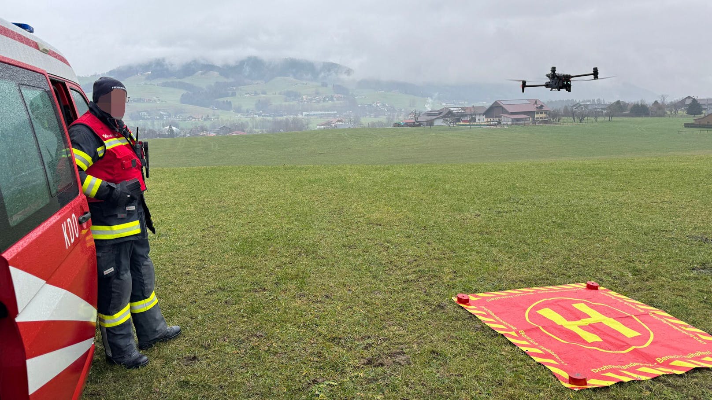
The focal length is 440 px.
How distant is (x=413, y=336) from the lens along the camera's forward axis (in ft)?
13.4

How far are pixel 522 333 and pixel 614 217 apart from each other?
5.25 m

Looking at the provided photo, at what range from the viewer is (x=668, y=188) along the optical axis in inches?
408

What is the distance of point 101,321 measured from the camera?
11.7ft

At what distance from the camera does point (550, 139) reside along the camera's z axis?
171 feet

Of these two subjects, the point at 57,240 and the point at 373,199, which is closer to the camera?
the point at 57,240

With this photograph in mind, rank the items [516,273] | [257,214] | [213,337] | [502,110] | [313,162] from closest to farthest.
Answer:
[213,337]
[516,273]
[257,214]
[313,162]
[502,110]

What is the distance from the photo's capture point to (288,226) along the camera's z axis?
8.15 meters

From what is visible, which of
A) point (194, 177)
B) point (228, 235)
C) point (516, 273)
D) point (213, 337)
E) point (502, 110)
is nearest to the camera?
point (213, 337)

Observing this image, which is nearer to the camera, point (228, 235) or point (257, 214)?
point (228, 235)

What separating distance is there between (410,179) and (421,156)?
25.7 meters

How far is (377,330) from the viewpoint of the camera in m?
4.21

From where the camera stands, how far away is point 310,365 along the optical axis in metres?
3.64

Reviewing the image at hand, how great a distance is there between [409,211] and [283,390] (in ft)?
20.2

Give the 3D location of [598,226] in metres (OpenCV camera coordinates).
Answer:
(4.17, 0.45, 7.62)

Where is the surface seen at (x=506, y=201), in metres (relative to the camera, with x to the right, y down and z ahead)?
(3.28, 0.04, 9.71)

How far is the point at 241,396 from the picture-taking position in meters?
3.26

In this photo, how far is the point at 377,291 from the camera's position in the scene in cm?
516

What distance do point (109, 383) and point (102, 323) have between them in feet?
1.56

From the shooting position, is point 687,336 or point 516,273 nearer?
point 687,336

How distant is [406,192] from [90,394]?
8503 millimetres

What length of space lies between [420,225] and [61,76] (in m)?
5.85

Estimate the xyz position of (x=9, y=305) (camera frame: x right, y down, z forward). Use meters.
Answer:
(-1.36, 0.41, 1.75)
